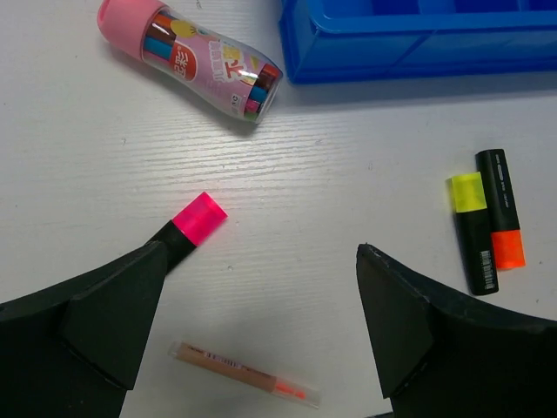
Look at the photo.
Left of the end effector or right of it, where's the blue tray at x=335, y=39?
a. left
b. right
b
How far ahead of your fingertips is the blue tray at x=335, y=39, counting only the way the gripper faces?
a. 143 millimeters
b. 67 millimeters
a
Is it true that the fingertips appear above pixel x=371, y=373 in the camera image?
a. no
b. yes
b
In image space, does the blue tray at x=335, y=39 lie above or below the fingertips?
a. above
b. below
a
